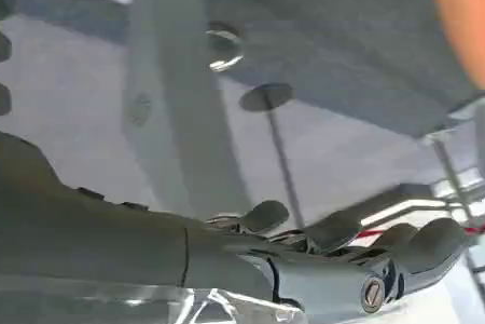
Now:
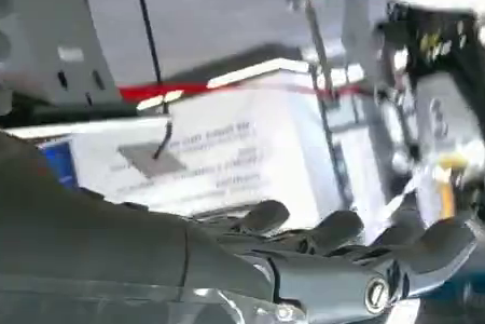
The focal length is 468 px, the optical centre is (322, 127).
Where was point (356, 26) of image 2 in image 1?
out of view
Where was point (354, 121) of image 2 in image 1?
out of view
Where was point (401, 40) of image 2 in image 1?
out of view
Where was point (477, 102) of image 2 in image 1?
out of view
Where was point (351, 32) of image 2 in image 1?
out of view
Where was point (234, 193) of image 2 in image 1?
out of view
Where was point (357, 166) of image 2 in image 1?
out of view
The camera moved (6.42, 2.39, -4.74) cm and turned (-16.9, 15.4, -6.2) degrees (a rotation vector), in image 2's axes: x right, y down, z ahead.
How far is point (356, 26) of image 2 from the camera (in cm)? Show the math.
Same point in image 1: out of view, so can't triangulate
Depth: about 349.4 cm
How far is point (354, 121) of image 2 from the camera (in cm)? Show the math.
Same point in image 1: out of view, so can't triangulate
Depth: about 605.7 cm
